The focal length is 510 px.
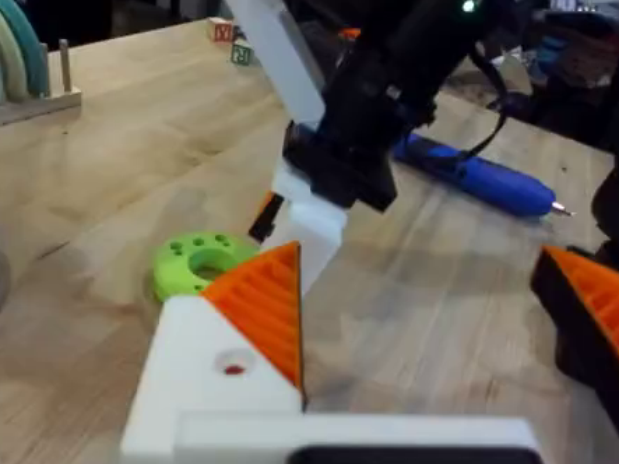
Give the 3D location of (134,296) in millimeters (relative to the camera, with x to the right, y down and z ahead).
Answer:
(-128, 48, 371)

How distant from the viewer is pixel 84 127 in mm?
552

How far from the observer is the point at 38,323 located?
33.3 centimetres

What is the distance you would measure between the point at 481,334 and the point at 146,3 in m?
2.55

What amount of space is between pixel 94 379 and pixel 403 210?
36.3cm

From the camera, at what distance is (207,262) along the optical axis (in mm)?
411

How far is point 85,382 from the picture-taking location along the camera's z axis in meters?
0.31

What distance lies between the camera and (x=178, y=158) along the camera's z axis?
1.782 ft

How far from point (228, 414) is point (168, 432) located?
0.045 feet

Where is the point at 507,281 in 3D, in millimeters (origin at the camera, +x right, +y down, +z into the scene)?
(191, 48, 494)

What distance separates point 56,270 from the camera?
375mm

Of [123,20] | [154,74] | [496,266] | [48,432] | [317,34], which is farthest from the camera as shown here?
[123,20]

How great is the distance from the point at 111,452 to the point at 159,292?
4.76 inches

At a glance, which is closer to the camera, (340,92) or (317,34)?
(340,92)

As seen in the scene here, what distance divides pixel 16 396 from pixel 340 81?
0.845 feet

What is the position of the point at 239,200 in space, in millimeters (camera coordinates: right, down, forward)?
(-69, -31, 505)

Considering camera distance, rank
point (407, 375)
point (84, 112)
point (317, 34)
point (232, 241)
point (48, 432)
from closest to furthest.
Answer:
point (48, 432) < point (407, 375) < point (232, 241) < point (84, 112) < point (317, 34)

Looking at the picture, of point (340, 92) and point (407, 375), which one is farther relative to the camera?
point (407, 375)

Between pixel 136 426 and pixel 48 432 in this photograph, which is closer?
pixel 136 426

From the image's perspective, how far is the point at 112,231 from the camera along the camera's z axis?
0.42 metres

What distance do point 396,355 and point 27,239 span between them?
11.76 inches

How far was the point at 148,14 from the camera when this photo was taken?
7.911ft

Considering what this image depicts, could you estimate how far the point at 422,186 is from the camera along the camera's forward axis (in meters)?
0.61
